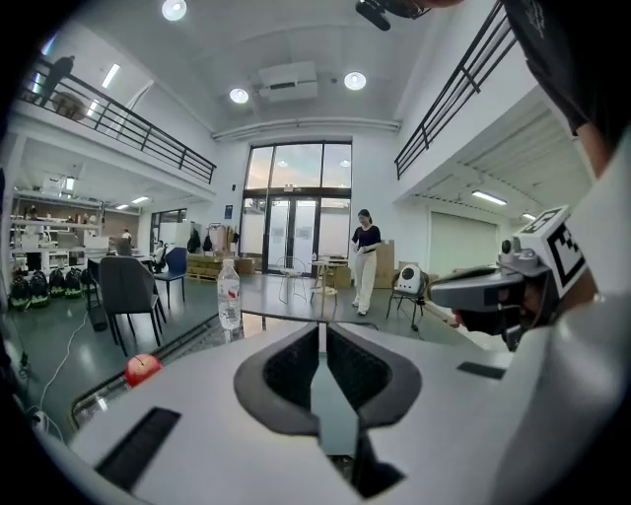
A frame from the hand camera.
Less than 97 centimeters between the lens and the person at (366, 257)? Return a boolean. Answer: False
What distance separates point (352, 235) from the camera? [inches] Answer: Approximately 156.2 inches
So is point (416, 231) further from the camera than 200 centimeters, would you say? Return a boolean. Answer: True
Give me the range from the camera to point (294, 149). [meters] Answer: Approximately 4.388 meters
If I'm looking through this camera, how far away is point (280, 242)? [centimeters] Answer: Approximately 441.8 centimeters
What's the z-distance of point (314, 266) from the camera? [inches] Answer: Approximately 170.2 inches
